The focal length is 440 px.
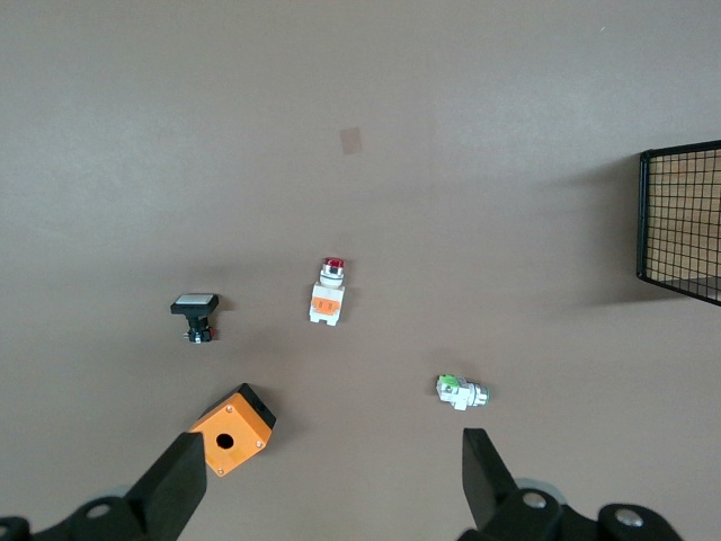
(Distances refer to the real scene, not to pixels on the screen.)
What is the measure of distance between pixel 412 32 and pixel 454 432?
0.51 meters

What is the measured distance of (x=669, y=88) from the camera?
19.81 inches

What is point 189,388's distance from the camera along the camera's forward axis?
592 millimetres

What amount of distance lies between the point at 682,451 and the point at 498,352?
0.974 feet

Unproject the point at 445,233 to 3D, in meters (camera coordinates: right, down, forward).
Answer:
(0.101, -0.052, 0.542)

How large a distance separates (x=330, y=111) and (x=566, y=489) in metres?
0.60

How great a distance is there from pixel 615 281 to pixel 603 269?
0.074ft

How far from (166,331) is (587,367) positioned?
1.837 feet

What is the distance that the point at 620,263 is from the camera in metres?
0.55

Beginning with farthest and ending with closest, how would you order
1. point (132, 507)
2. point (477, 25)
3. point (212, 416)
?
point (212, 416) > point (477, 25) > point (132, 507)

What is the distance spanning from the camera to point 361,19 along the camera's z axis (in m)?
0.49

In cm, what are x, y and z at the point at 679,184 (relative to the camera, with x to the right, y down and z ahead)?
(36.7, -10.6, 50.3)

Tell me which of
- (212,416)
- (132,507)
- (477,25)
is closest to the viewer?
(132,507)

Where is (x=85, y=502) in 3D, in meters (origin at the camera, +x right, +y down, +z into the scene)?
(-0.407, 0.330, 0.631)

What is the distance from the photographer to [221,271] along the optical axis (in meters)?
0.56

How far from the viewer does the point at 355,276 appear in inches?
21.88

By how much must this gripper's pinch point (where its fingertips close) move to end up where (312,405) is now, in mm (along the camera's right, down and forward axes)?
(-60, 114, 429)

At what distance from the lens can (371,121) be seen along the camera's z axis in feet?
1.70

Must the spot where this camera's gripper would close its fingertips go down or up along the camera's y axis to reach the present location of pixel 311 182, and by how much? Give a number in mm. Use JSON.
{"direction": "up", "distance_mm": 176}

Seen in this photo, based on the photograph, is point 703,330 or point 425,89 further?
point 703,330

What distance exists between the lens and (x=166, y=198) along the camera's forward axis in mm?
541

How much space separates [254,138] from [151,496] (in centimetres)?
47.2

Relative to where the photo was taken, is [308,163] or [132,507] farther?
[308,163]

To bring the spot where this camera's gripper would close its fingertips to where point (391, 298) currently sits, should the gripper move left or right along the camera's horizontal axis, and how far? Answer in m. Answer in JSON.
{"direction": "right", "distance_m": 0.045}

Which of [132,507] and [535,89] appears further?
[535,89]

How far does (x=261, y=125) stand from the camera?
0.52 m

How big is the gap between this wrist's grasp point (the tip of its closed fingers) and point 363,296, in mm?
398
